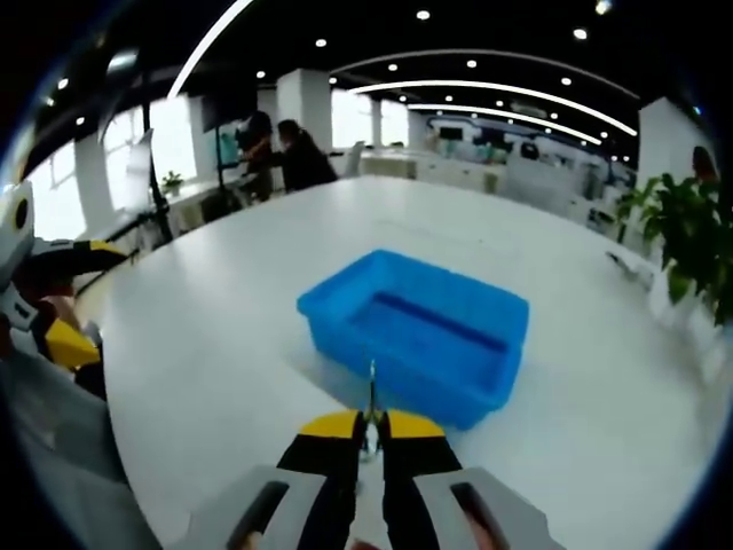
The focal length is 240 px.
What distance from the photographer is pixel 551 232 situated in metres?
0.516

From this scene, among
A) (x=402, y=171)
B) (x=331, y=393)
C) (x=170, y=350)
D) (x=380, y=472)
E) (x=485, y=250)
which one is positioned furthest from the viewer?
(x=402, y=171)

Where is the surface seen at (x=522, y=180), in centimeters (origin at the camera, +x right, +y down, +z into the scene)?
(90.7, -66.2, 112.2)

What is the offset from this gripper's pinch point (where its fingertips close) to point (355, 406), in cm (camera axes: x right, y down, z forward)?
(-1.5, 2.5, 4.5)

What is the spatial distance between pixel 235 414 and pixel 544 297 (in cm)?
38.4

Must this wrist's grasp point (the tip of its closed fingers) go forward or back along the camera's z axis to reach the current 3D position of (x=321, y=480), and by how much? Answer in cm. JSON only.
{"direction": "back", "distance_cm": 7.6}

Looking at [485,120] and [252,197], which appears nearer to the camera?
[252,197]

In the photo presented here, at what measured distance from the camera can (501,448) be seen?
130mm

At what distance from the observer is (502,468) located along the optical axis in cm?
11.7

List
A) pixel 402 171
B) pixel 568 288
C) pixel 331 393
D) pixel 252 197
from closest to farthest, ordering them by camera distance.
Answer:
pixel 331 393
pixel 568 288
pixel 252 197
pixel 402 171

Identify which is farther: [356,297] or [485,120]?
[485,120]

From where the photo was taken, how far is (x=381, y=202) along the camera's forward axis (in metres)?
0.648

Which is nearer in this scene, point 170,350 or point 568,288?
point 170,350

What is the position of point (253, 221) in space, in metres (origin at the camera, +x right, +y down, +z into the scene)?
(-0.297, -0.180, 0.554)

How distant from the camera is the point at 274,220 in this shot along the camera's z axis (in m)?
0.545

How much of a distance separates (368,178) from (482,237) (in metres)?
0.758

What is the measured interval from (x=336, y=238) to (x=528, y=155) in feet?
16.477

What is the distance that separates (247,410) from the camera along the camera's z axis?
0.524 feet

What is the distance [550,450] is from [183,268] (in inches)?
22.65

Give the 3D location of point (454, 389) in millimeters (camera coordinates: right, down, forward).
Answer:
(48, 55, 125)

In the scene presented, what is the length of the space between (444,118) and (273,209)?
533.5 centimetres

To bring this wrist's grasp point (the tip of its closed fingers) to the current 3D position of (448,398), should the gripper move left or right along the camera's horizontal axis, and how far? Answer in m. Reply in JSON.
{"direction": "right", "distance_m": 0.045}

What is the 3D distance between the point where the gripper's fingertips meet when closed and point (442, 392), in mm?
42

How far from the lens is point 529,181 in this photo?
1.099 m

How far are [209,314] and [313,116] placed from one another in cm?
382.6

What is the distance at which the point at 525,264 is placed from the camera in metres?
0.354

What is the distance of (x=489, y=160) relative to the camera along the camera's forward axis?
376.4 centimetres
